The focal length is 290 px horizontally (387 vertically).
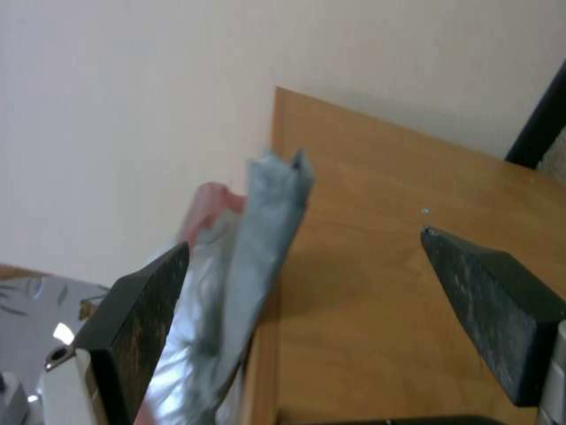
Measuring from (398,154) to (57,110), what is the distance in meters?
0.50

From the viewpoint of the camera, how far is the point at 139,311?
8.5 centimetres

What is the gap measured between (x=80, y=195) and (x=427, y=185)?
0.55 metres

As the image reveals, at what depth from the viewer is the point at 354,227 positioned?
242 mm

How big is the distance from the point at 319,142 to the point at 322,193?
80 mm

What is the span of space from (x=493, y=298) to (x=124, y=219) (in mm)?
569

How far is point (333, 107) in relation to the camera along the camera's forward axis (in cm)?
41.2

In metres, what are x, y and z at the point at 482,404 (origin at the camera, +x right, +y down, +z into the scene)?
(0.116, 0.083, 0.166)

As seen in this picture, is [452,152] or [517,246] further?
[452,152]

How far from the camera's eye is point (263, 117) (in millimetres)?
439

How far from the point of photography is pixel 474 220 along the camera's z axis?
0.995ft

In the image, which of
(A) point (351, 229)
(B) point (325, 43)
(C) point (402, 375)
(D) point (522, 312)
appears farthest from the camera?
(B) point (325, 43)

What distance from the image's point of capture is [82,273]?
0.59m

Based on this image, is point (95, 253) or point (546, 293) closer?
point (546, 293)

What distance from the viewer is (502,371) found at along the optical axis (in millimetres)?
81

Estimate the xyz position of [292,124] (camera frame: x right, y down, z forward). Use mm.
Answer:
(11, -79, 339)

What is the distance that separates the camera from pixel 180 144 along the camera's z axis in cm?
46.0

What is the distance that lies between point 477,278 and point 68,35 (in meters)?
0.50

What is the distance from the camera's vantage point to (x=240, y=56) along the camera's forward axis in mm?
400

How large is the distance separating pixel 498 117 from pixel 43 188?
75.8cm

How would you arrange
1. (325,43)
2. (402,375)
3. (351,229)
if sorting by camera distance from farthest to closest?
1. (325,43)
2. (351,229)
3. (402,375)

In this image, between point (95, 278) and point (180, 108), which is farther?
point (95, 278)

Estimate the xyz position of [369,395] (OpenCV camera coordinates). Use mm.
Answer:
(46, 72, 152)
